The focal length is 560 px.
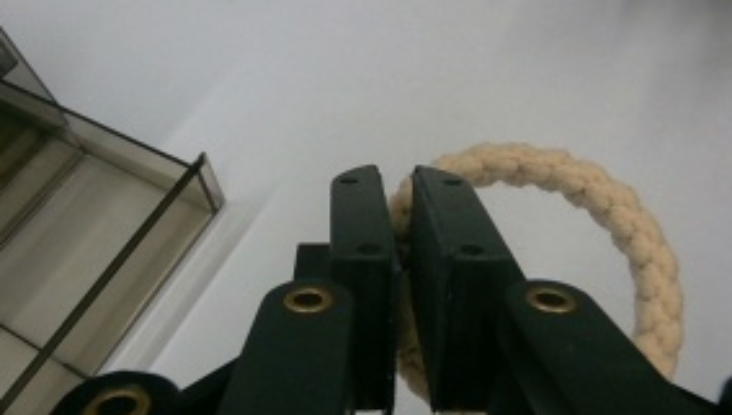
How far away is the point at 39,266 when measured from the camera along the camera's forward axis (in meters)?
0.203

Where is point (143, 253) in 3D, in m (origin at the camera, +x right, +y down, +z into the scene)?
(-0.072, 0.015, 0.178)

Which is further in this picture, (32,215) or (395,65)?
(395,65)

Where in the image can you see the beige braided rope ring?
(596,207)

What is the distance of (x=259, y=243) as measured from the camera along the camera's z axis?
20.6cm

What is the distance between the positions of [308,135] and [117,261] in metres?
0.095

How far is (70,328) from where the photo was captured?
0.516 ft

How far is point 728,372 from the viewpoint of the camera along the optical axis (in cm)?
17.1

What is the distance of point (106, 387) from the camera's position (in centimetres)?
6.0

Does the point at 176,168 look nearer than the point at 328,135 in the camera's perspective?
Yes

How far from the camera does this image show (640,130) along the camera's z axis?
22.6 cm

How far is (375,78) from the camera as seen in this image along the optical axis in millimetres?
250

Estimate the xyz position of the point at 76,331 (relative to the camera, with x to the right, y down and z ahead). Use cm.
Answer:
(-8.5, 3.6, 16.0)

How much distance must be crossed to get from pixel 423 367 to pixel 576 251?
0.400 feet

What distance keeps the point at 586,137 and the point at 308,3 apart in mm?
148

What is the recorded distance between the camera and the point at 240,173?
0.224 meters

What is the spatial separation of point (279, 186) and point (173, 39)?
0.350 ft

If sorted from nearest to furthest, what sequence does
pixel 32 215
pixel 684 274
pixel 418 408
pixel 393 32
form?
pixel 418 408 → pixel 684 274 → pixel 32 215 → pixel 393 32
